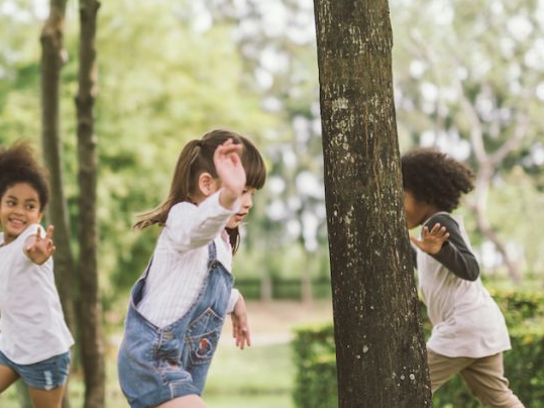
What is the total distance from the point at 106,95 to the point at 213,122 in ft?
8.01

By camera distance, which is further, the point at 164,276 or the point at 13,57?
the point at 13,57

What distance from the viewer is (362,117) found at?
395 cm

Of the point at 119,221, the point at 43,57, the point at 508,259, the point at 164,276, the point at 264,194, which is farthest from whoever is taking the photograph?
the point at 264,194

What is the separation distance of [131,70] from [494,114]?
16830mm

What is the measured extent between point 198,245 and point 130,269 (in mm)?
17946

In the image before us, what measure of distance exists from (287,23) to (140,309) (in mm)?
36979

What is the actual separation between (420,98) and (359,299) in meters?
32.9

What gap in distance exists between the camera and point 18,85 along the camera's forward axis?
22079mm

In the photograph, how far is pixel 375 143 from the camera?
395 centimetres

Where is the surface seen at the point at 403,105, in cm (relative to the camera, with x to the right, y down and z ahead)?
(442, -332, 3539)

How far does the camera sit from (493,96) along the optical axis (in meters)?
34.3

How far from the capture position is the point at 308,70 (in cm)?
3572

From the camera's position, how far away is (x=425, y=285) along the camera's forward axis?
5.52 metres

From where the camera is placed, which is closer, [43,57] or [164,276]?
[164,276]

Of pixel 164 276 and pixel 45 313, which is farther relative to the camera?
pixel 45 313

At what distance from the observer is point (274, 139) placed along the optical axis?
86.7ft

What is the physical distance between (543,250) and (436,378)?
83.5ft

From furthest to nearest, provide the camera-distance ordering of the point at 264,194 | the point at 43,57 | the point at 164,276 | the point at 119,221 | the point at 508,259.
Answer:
the point at 264,194, the point at 508,259, the point at 119,221, the point at 43,57, the point at 164,276

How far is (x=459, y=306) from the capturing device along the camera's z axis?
5.35 m

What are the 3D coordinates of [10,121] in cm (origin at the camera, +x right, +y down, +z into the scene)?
(-515, -162, 2039)

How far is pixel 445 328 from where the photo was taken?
17.4ft

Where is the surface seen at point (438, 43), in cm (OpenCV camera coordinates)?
(462, -444, 2916)
